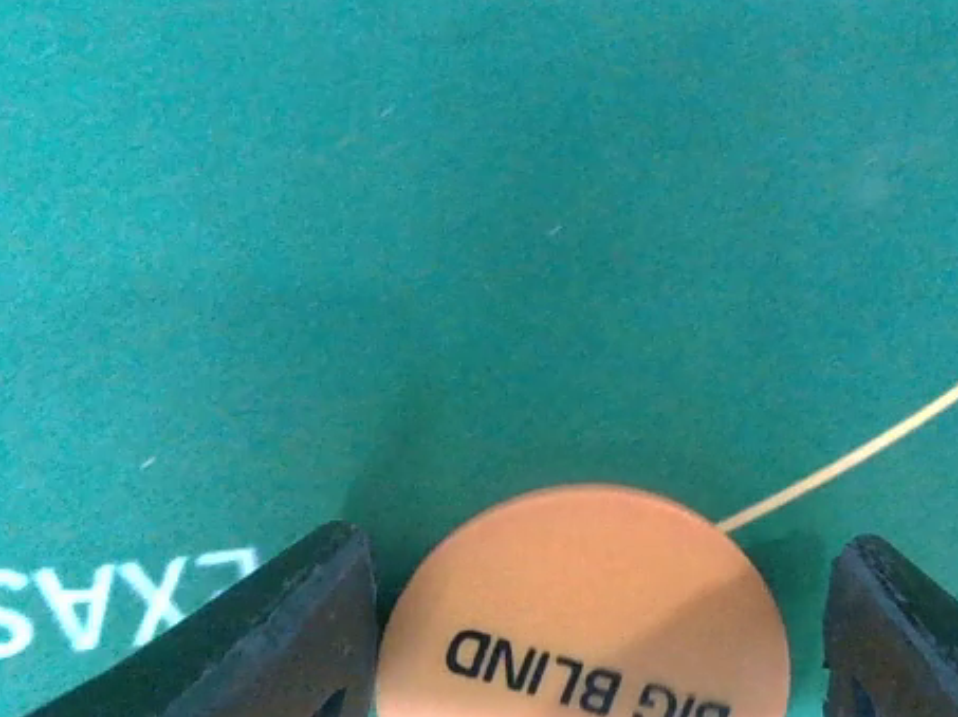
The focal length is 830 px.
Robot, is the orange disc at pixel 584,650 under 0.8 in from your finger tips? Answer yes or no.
Yes

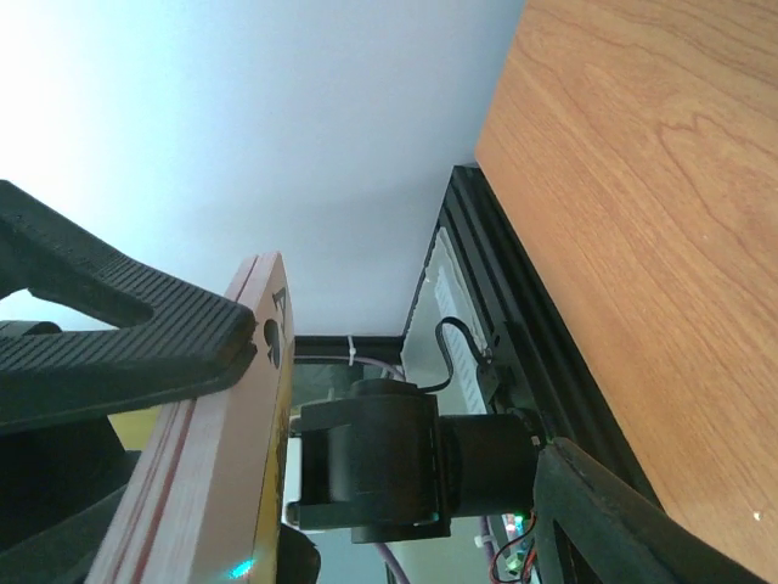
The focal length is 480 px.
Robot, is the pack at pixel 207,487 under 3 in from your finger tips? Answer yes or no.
Yes

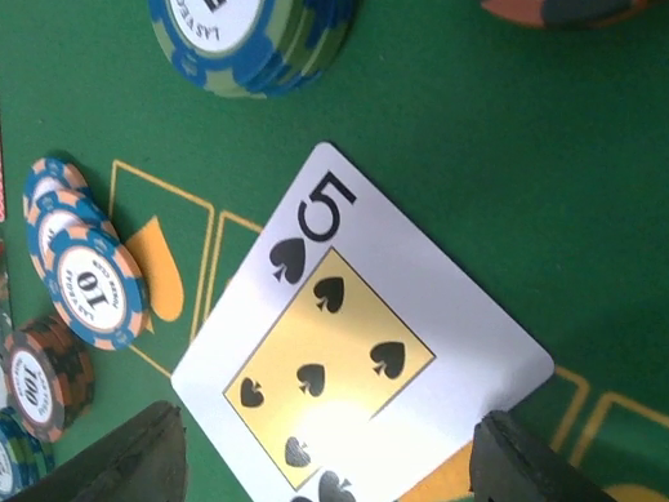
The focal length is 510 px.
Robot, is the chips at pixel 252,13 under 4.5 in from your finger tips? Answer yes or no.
Yes

